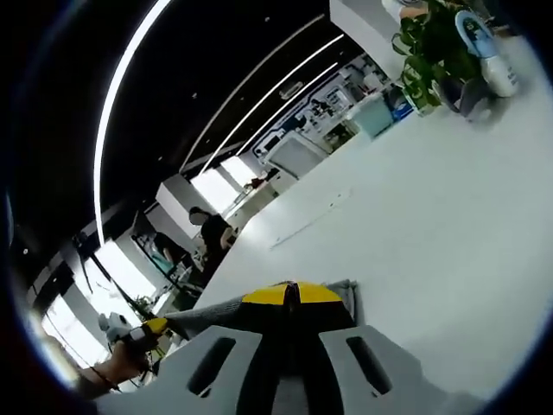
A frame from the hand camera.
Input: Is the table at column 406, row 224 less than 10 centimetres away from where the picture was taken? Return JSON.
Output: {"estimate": false}
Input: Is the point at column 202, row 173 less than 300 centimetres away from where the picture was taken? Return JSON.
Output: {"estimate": false}
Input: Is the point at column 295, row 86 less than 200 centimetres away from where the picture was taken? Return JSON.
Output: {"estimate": false}
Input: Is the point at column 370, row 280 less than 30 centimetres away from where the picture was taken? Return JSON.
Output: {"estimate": true}
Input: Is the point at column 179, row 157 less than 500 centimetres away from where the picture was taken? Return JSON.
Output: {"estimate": true}
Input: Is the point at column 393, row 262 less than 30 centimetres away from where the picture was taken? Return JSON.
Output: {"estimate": true}
